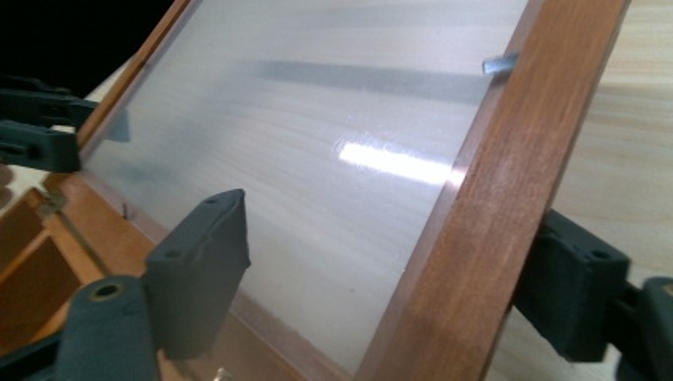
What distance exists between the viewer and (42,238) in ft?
0.544

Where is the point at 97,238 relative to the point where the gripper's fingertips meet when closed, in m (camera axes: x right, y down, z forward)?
(-0.111, 0.014, 0.034)

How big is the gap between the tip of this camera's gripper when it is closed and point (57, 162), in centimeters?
17.8

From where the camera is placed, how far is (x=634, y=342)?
6.1 centimetres

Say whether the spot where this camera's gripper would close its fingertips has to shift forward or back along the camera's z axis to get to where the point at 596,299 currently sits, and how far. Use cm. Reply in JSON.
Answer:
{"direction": "back", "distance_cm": 4.8}

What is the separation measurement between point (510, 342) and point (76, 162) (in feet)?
0.754

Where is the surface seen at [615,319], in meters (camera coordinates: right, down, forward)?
(0.053, 0.024, 0.064)

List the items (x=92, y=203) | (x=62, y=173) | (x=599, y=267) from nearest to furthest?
(x=599, y=267), (x=92, y=203), (x=62, y=173)

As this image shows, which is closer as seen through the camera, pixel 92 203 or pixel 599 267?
pixel 599 267

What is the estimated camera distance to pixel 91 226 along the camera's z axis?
158 millimetres

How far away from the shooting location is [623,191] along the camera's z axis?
12.5cm

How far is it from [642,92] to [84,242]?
0.814 feet

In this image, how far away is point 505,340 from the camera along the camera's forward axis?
11.2 centimetres

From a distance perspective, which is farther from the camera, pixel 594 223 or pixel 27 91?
pixel 27 91

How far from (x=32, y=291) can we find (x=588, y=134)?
26.2 centimetres

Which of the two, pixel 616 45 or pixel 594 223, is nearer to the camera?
pixel 594 223

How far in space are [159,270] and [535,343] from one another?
11.2 centimetres

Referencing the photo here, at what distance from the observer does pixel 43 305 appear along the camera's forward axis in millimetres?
169

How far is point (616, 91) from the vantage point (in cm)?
15.0

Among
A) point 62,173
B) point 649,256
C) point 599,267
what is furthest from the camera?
point 62,173

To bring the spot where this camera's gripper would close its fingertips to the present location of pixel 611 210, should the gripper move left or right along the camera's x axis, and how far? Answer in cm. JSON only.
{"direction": "right", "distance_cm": 9.0}

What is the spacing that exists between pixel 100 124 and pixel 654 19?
0.319 metres

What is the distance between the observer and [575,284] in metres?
0.066

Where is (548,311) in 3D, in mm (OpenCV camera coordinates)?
(45, 26, 73)

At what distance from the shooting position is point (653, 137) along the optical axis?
13.2 centimetres

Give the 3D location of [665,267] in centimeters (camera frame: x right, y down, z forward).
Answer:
(10.3, 2.4, 10.8)
